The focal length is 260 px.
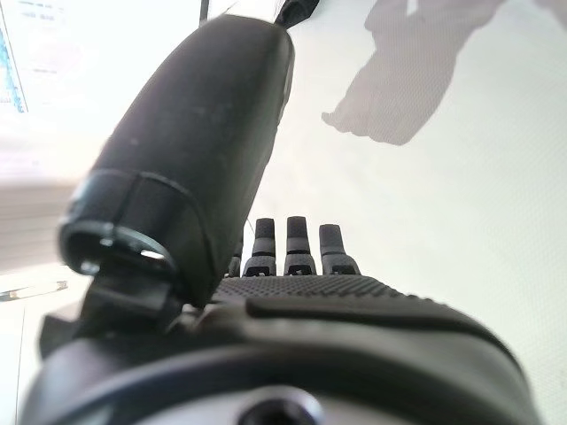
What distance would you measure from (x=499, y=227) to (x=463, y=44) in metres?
0.205

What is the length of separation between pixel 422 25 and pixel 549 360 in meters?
0.373

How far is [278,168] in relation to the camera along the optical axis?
550mm

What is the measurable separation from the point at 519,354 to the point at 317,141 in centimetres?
35.8

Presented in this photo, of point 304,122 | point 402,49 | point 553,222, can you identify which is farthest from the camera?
point 304,122

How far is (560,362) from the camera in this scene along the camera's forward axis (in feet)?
0.670

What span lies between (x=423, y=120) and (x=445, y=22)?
0.120 metres

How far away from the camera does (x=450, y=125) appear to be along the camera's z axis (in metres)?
0.285

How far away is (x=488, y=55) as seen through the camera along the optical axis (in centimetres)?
27.4

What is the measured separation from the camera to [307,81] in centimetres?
48.3

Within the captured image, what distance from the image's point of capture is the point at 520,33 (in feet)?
0.847

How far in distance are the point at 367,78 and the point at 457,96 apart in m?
0.128

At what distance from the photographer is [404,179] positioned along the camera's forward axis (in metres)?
0.315

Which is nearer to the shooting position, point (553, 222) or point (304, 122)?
point (553, 222)

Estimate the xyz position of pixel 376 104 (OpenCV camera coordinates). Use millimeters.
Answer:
(153, -143, 362)

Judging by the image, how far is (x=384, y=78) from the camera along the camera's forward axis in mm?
356

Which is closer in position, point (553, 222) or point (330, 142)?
point (553, 222)

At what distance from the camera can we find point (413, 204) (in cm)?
30.5

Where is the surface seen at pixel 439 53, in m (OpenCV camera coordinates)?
(0.205, -0.182, 0.309)

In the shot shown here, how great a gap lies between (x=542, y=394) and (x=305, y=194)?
0.358 meters

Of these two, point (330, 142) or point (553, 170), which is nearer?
point (553, 170)

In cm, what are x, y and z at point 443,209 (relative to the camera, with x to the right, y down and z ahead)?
(18.8, -0.1, 28.0)

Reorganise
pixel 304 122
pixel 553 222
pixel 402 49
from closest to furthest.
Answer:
pixel 553 222 < pixel 402 49 < pixel 304 122
